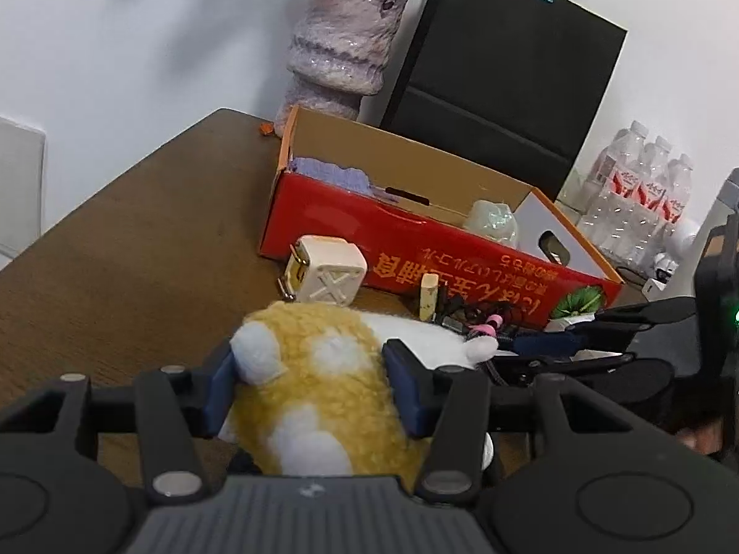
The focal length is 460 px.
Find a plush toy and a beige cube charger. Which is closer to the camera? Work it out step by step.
Plush toy: at (313, 406), depth ≈ 11.5 cm
Beige cube charger: at (326, 269), depth ≈ 29.0 cm
Comparison: 11.5 < 29.0
Closer: plush toy
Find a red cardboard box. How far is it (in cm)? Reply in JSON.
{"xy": [405, 239], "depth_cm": 32.4}
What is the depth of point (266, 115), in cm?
68.8
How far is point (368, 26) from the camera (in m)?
0.501
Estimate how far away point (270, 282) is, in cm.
31.9
